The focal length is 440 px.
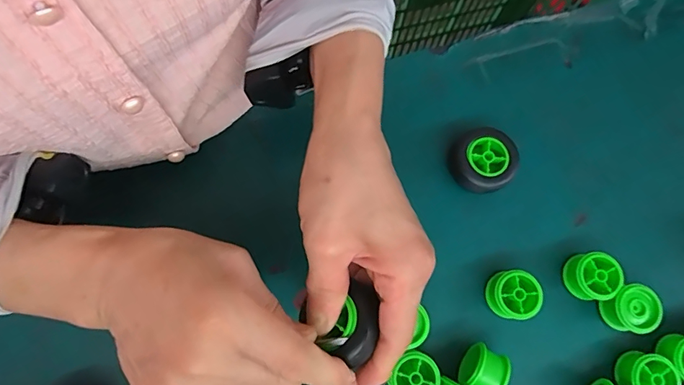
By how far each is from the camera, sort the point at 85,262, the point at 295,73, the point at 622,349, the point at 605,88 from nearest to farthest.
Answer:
the point at 85,262, the point at 295,73, the point at 622,349, the point at 605,88

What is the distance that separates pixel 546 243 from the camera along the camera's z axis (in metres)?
0.35

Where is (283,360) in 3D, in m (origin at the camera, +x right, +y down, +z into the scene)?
(-0.028, 0.080, 0.208)

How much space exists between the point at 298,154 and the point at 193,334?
0.20m

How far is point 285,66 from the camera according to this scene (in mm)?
282

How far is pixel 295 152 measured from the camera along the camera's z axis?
366 mm

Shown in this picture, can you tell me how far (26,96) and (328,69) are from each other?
0.479 ft

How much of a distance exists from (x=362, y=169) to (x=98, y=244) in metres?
0.15

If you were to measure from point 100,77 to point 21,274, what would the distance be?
0.11 m

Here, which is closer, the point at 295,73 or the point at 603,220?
the point at 295,73

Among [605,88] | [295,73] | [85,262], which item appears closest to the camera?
[85,262]

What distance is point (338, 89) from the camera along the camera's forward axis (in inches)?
9.18

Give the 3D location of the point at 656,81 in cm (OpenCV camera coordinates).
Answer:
(26.9, -9.5, 38.7)

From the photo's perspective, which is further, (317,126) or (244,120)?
(244,120)

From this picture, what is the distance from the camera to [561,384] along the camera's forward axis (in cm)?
33.8

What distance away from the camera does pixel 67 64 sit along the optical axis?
19.5 cm

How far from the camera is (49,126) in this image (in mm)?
217

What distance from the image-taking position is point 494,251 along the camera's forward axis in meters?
0.35

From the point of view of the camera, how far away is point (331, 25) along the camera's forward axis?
25.1cm

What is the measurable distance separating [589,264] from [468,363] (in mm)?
116

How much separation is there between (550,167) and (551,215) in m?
0.04

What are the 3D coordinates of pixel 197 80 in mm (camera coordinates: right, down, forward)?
(-92, -71, 277)

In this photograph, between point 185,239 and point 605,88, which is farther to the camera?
point 605,88
